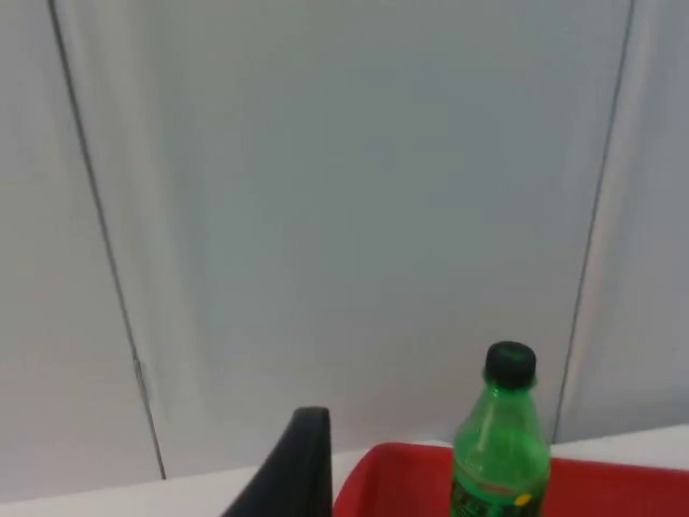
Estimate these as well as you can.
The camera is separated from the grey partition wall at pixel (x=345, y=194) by 51.2 centimeters.
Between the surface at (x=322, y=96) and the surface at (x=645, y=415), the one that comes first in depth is the surface at (x=322, y=96).
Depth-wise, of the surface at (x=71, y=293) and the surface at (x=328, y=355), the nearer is the surface at (x=71, y=293).
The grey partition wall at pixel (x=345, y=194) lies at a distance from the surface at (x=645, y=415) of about 42.8 centimeters.
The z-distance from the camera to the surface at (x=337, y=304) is 56.3 centimeters.
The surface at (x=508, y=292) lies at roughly 59.0 centimeters from the camera.
